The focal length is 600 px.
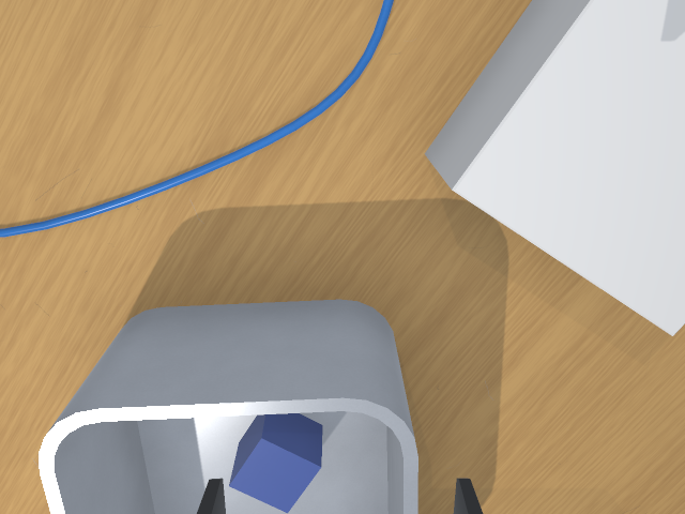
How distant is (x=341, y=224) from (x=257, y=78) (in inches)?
2.95

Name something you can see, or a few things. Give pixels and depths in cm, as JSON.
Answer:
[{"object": "box", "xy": [584, 145], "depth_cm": 20.1}, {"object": "bin", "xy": [231, 381], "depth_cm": 22.7}, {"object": "block", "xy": [277, 458], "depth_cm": 28.2}]

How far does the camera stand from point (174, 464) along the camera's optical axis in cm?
32.2

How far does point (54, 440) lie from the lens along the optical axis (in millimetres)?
218

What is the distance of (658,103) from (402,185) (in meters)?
0.11

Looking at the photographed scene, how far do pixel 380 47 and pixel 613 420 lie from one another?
230mm

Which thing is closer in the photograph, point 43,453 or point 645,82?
point 645,82

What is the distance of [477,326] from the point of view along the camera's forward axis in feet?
0.98

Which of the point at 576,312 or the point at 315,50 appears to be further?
the point at 576,312

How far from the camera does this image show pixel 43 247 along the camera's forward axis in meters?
0.28

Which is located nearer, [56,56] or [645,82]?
[645,82]

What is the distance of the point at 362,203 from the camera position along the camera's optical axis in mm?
276

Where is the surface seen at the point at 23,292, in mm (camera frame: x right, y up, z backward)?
(-155, -17, -289)

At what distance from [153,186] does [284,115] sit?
67mm

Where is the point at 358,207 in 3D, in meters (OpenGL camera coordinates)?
(0.007, 0.023, -0.276)

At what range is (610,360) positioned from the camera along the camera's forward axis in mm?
307

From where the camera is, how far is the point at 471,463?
32.9cm

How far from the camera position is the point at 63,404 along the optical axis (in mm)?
312
